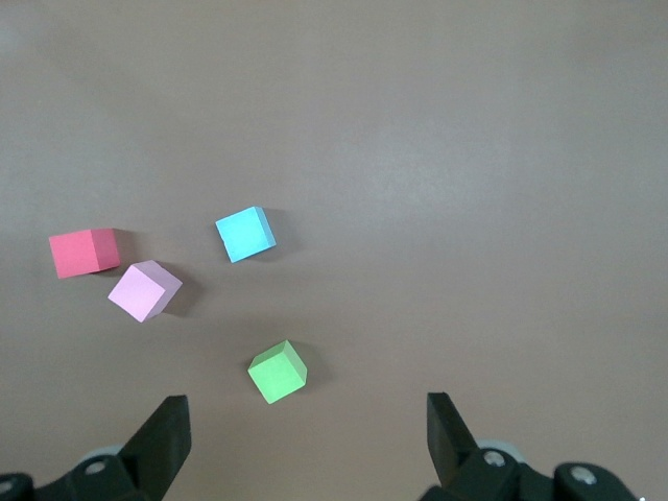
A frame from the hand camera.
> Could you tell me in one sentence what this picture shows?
Four colourful blocks sit on a plain grey surface, with a gripper's two black fingers reaching in from the bottom edge.
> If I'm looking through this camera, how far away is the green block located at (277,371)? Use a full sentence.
Measured from the camera, the green block located at (277,371) is 57.1 cm away.
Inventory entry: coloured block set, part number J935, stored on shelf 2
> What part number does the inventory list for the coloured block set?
Part number J935
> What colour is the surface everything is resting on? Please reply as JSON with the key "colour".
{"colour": "grey"}
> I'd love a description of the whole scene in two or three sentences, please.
A plain, smooth grey surface fills the view, with pink, purple, blue and green blocks scattered over its left half. The right side is mostly empty apart from a soft patch of reflected light. Two black gripper fingers with visible screws poke in at the bottom left and bottom right.
